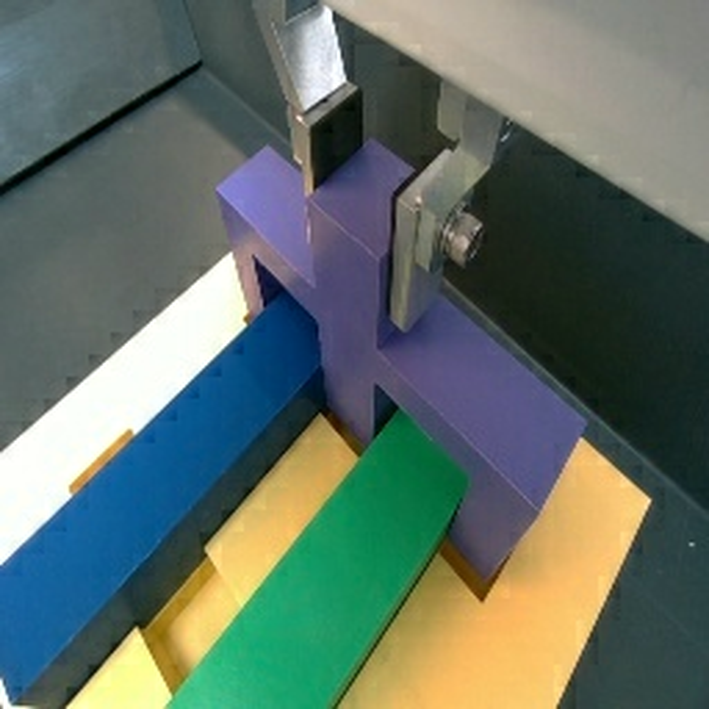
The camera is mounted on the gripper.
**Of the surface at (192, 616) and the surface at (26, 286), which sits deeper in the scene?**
surface at (26, 286)

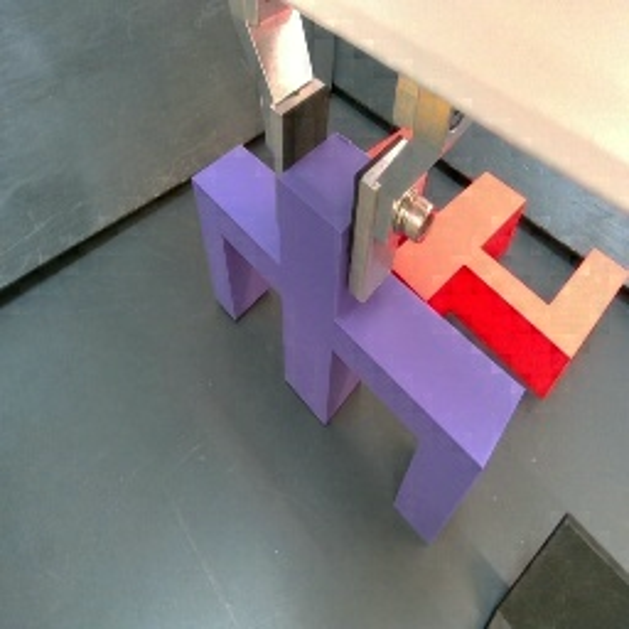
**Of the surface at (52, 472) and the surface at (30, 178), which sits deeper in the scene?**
surface at (30, 178)

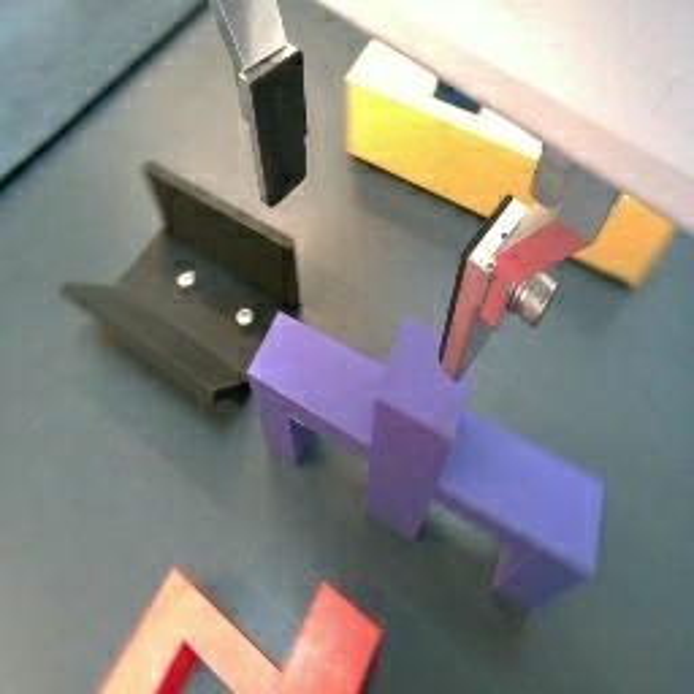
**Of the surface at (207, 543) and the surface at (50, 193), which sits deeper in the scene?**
surface at (50, 193)

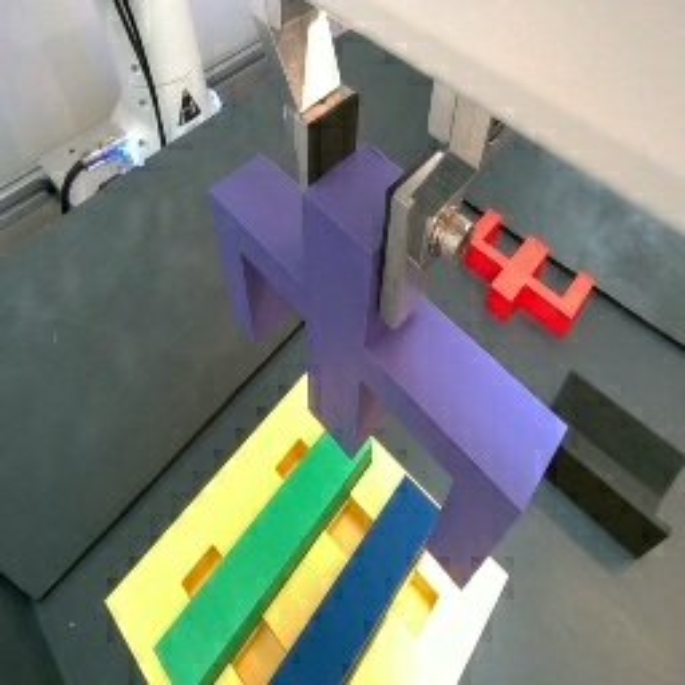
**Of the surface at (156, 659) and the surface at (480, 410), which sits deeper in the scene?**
surface at (156, 659)

